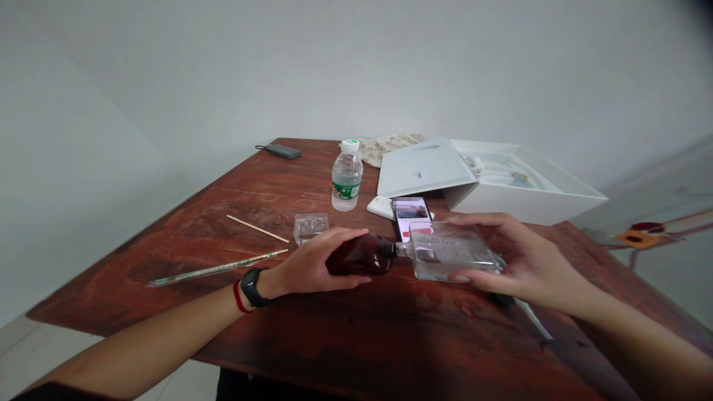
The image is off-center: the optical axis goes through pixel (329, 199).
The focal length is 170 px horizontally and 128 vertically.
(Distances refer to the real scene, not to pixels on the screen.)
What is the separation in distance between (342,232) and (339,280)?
0.272ft

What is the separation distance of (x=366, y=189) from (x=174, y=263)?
49.6 centimetres

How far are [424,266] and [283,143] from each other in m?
0.84

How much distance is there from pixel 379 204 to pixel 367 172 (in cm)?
22.0

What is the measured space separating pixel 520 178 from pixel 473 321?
47.2cm

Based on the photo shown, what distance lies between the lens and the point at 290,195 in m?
0.50

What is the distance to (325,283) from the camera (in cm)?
23.1

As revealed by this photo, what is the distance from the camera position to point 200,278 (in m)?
0.31

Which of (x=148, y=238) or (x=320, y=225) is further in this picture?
(x=148, y=238)

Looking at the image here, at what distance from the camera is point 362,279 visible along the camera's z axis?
23.1 cm

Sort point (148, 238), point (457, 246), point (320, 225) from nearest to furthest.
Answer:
point (457, 246)
point (320, 225)
point (148, 238)

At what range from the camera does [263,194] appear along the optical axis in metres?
0.51

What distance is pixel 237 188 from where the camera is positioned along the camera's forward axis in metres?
0.53

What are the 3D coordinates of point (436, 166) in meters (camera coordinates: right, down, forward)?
(0.272, -0.112, 0.443)

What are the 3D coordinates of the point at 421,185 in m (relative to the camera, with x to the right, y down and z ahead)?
(0.223, -0.047, 0.423)

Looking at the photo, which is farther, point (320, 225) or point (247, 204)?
point (247, 204)

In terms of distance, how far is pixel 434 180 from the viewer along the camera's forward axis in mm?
412

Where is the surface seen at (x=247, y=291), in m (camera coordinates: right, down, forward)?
(-0.108, 0.160, 0.228)

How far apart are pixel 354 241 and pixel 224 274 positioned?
0.828 feet

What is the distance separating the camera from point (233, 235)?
389 millimetres

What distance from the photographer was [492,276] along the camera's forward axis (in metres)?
0.15

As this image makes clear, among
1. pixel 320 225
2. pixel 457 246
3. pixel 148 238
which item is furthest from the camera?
pixel 148 238
